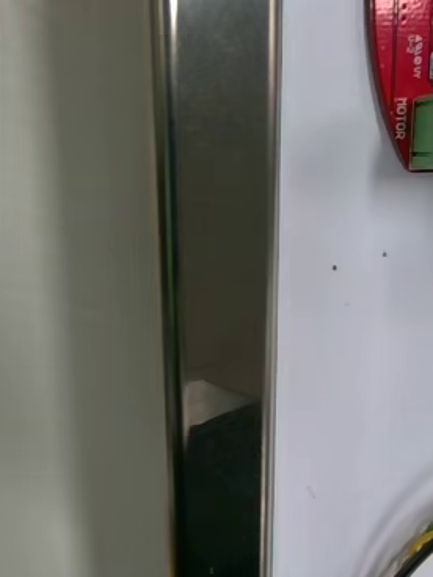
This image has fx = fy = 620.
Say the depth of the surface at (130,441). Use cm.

Estimated at 11.2 cm.

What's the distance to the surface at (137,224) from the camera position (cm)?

Around 10.3 cm.

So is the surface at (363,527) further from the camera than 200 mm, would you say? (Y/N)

N

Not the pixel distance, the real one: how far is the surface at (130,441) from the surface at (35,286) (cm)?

I get 3.3 cm.

